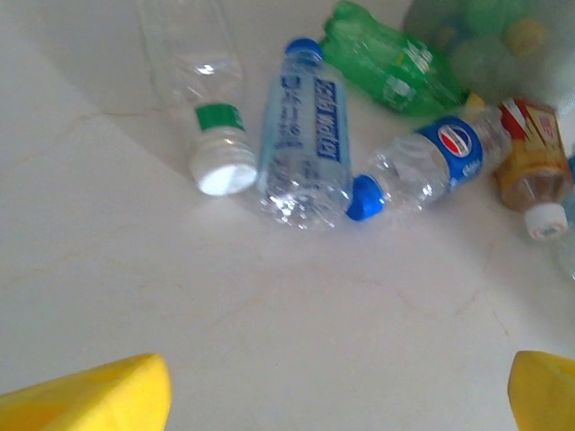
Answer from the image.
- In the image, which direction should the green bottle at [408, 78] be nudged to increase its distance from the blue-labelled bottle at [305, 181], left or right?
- Right
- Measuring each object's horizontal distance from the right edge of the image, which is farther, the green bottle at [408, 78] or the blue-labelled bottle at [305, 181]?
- The blue-labelled bottle
